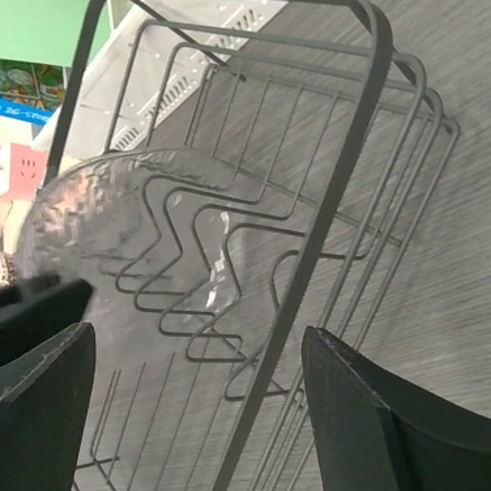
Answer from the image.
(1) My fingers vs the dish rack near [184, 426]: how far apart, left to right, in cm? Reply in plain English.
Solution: The arm's lateral step to align the jaws with the dish rack near [184, 426] is 1.4 cm to the left.
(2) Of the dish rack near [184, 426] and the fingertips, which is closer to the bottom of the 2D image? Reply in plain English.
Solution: The dish rack near [184, 426] is closer to the bottom edge than the fingertips.
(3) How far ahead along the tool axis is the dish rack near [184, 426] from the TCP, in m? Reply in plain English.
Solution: In the pointing direction, the distance still to close between the jaws and the dish rack near [184, 426] is 0.087 m.
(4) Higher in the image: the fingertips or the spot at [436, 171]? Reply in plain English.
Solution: In the image, the spot at [436, 171] appears higher than the fingertips.
